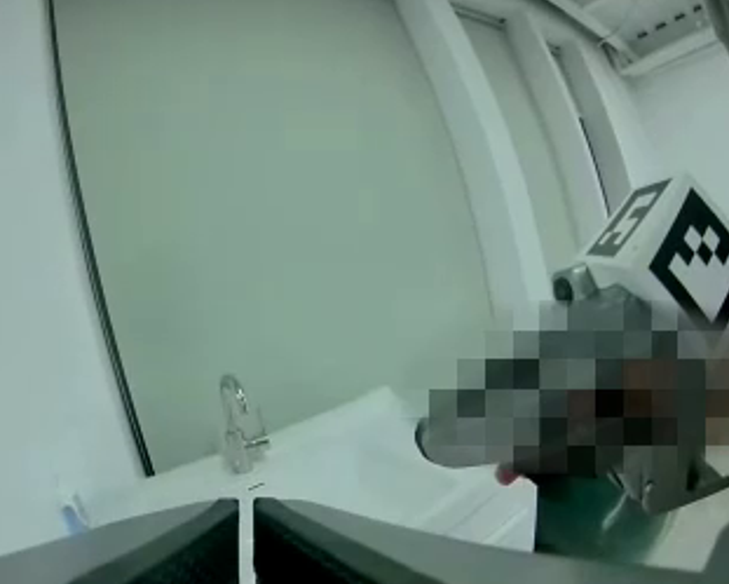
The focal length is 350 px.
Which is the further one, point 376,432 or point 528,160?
point 528,160

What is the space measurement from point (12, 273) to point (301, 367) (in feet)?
2.788

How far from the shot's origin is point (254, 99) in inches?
43.71

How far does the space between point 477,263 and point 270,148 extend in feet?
3.308

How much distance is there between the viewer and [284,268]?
1.094 meters

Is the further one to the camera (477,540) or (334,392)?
(334,392)

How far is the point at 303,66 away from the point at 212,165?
58.2 cm

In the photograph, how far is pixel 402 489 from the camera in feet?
2.406

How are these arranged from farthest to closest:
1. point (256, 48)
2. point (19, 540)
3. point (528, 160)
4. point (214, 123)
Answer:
point (528, 160)
point (256, 48)
point (214, 123)
point (19, 540)

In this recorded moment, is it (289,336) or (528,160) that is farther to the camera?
(528,160)

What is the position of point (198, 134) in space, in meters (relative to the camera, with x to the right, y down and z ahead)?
(-0.485, -0.509, 0.982)

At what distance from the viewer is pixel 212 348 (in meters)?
0.928

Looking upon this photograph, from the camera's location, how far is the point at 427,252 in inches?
57.63

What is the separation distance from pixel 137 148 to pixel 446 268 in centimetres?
122.1

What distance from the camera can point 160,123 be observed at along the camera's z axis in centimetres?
91.7

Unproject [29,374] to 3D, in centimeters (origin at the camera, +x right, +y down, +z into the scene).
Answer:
(-71.3, 16.8, 52.3)

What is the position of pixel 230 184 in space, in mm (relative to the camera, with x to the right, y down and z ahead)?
(-394, -344, 1024)

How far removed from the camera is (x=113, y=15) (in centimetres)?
85.8

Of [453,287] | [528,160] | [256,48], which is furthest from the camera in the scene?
[528,160]

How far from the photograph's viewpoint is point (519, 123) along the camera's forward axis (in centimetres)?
204.7

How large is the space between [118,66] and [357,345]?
4.020ft

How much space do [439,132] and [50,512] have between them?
195.9cm

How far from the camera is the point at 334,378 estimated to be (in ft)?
3.781
